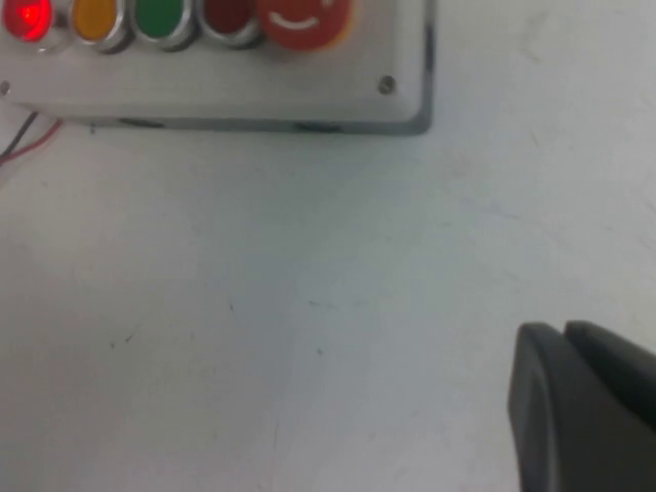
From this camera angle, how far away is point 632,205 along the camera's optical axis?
0.275 metres

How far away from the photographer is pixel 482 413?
293 mm

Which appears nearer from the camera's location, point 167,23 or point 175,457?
point 167,23

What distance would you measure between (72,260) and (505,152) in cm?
25.6

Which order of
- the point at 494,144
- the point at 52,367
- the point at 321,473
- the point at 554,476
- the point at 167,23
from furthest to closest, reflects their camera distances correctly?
the point at 52,367 → the point at 321,473 → the point at 494,144 → the point at 167,23 → the point at 554,476

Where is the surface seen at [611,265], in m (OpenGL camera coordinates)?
(0.129, -0.006, -0.277)

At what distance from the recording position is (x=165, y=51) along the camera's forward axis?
275 mm

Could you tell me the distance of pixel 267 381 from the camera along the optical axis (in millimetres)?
331

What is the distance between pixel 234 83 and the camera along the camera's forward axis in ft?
0.866

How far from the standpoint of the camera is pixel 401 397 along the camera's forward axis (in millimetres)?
307

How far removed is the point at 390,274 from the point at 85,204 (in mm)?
191

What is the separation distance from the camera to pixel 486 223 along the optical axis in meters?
0.295

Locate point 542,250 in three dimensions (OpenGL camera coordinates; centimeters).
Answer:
(10.3, 0.1, -28.7)

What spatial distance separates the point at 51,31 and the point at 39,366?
7.97 inches

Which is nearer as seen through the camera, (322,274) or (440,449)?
(440,449)

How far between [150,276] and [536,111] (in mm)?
224

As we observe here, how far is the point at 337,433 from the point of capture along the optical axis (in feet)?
1.040

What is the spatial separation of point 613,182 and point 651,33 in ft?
0.222

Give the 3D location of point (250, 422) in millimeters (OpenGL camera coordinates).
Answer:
(-37, -91, -333)

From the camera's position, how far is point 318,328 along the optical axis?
322 millimetres

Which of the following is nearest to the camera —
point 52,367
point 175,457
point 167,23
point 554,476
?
point 554,476

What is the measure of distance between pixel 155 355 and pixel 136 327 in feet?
0.065

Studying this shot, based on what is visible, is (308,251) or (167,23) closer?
(167,23)
